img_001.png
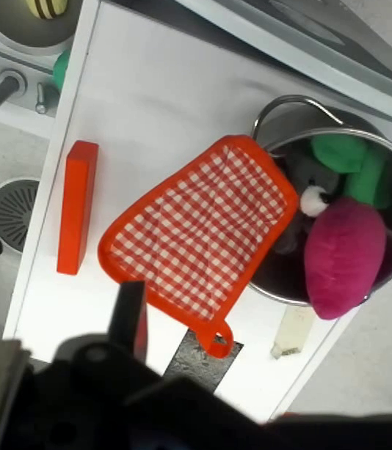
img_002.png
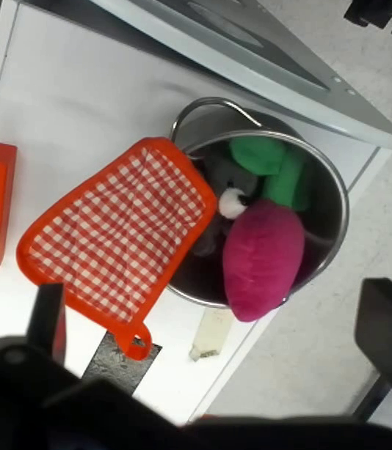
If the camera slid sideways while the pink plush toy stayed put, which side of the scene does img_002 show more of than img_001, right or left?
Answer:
right
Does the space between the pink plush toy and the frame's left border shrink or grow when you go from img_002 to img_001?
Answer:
grow
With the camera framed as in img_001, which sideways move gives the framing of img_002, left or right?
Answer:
right
